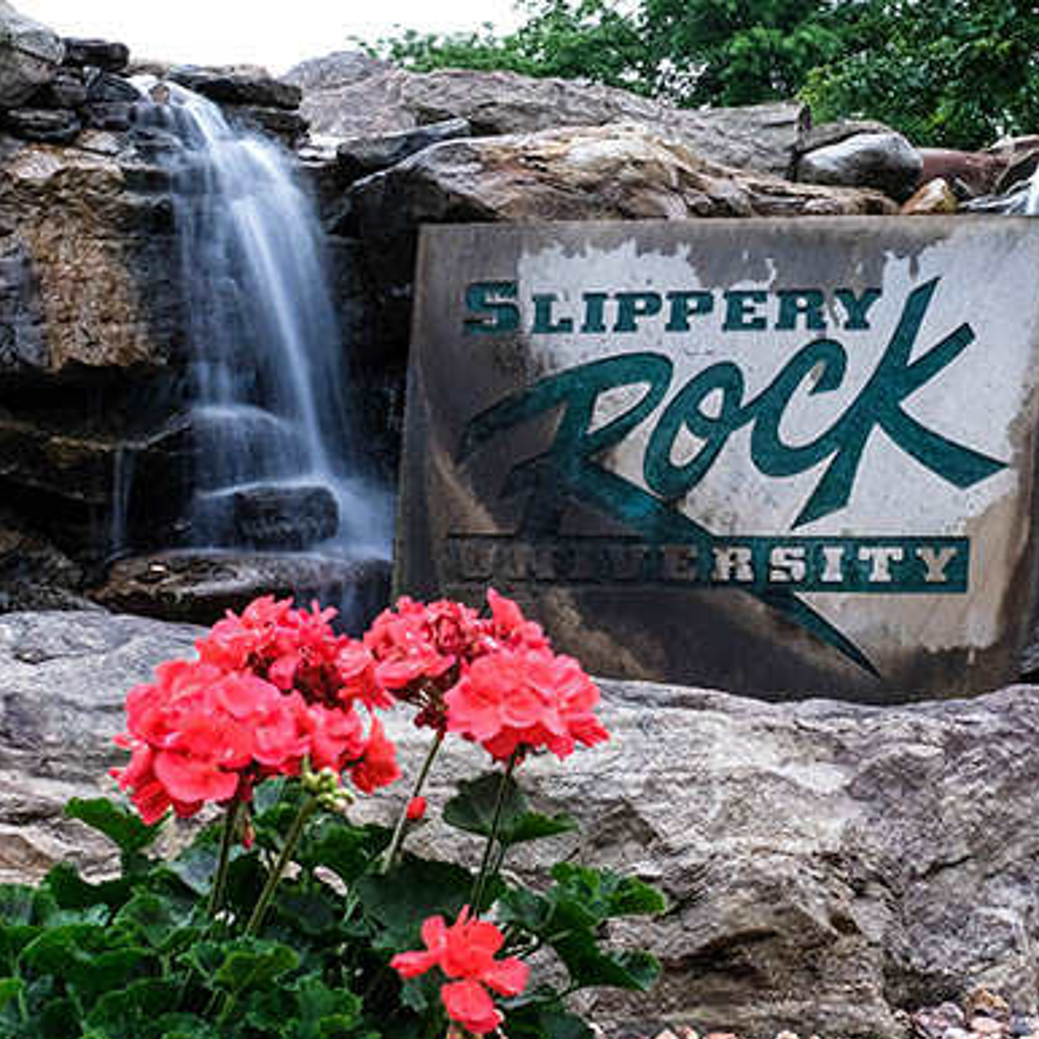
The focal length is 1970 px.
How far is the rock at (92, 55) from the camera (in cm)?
1040.6
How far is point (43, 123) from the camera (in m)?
9.73
